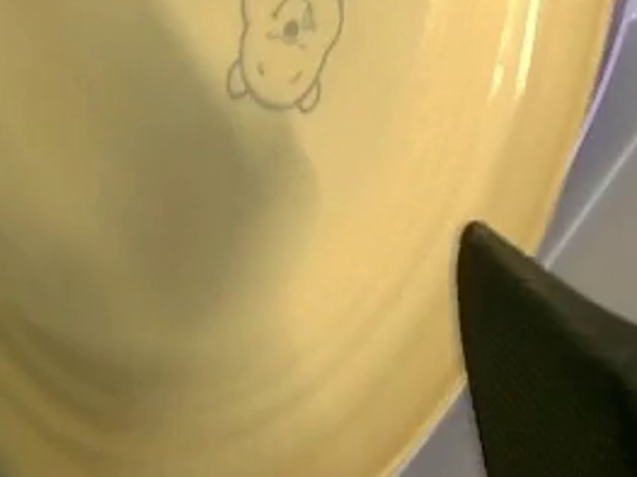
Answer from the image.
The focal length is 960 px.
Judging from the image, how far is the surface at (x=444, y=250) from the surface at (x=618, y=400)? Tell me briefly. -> About 11.1cm.
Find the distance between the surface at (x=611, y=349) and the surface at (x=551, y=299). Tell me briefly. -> About 1.5cm apart.
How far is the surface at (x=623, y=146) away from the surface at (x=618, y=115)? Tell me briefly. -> It comes to 1.0cm.
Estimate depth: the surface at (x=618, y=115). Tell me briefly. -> I'd say 26.3cm.
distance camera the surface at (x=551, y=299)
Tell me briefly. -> The surface at (x=551, y=299) sits about 11.1cm away.
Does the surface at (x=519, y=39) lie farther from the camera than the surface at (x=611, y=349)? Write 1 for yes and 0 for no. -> 1
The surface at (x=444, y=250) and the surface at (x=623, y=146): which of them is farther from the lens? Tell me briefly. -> The surface at (x=623, y=146) is more distant.
